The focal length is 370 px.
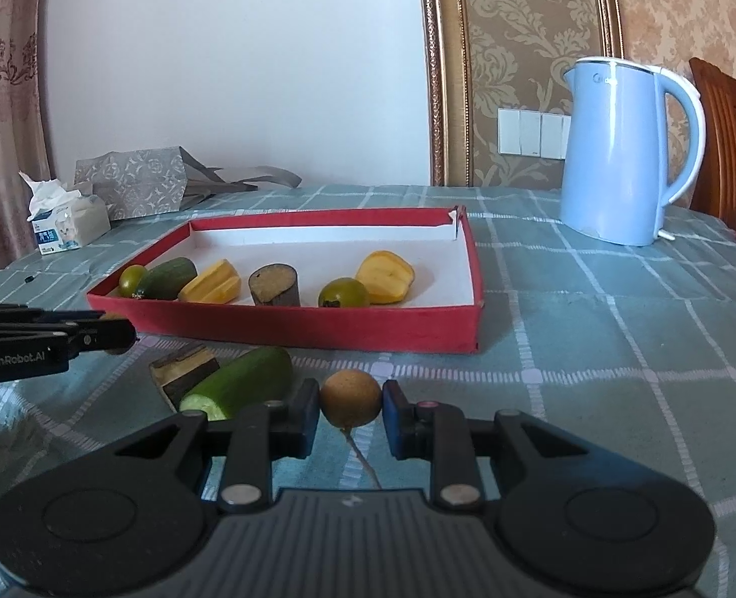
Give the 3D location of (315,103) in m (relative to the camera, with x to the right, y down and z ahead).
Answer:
(-0.112, -0.432, 0.743)

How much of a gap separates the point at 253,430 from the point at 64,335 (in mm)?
132

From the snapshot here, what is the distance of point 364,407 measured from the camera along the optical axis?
0.423ft

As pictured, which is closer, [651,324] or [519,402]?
[519,402]

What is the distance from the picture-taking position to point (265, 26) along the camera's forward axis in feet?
2.176

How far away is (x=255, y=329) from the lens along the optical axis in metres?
0.235

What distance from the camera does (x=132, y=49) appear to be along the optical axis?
2.318 feet

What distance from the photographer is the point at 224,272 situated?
285 millimetres

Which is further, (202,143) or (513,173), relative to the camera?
(202,143)

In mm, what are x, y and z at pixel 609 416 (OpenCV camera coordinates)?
(134, 65, 169)

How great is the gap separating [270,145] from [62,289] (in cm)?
59.4

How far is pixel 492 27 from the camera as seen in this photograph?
53.8 cm

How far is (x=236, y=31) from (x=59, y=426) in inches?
34.62

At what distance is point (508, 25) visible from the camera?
528 mm

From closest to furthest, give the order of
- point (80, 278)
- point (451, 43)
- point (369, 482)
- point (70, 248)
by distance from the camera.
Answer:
point (369, 482)
point (80, 278)
point (70, 248)
point (451, 43)

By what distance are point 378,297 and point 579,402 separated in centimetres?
15.8

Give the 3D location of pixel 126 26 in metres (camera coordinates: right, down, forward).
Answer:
(-0.664, -0.767, 0.669)

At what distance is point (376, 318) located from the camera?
218 mm

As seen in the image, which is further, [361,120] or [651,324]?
[361,120]

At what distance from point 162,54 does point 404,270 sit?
937 millimetres

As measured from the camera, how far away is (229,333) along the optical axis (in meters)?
0.240

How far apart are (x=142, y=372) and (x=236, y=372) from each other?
0.327 feet

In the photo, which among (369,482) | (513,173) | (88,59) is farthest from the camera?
(88,59)
